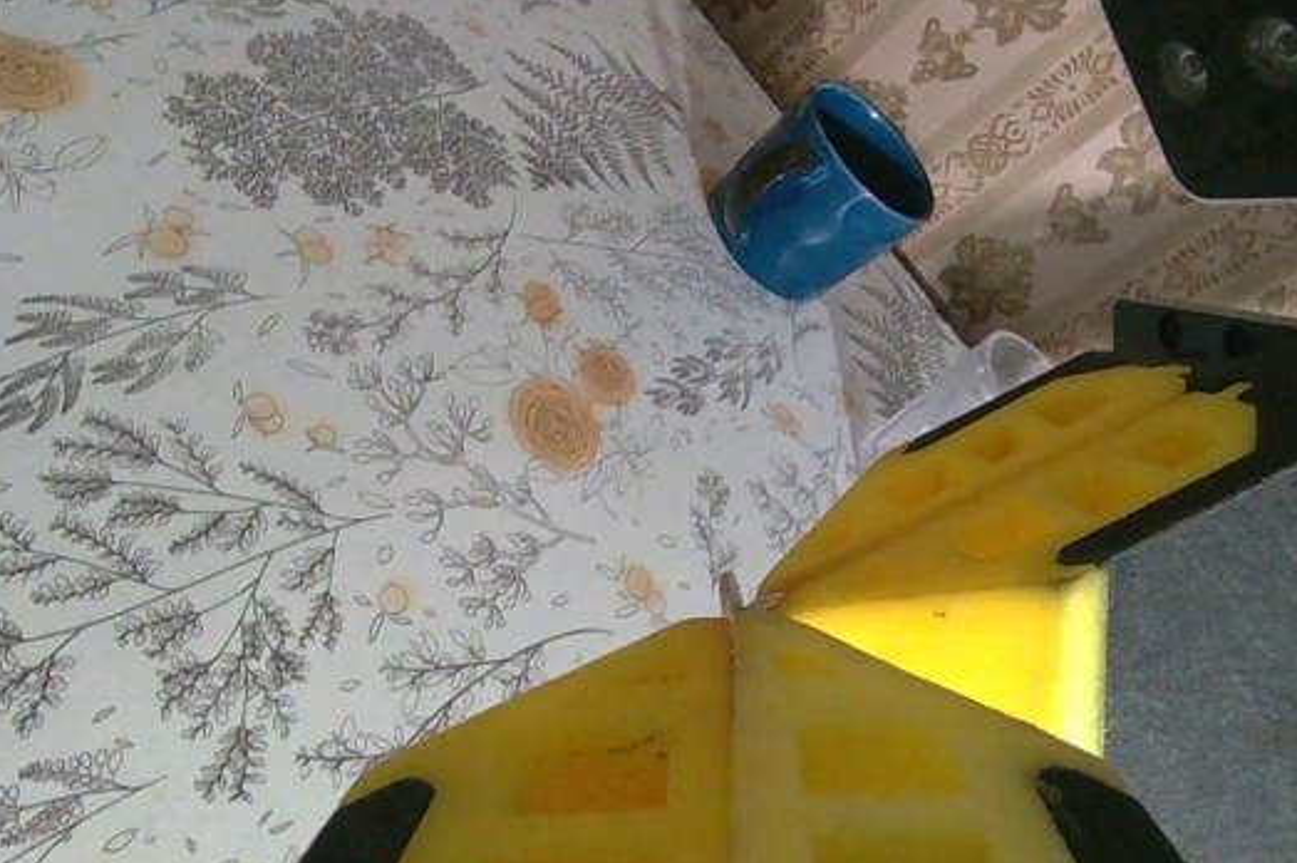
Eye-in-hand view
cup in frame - Yep.
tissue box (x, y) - Not in this picture.
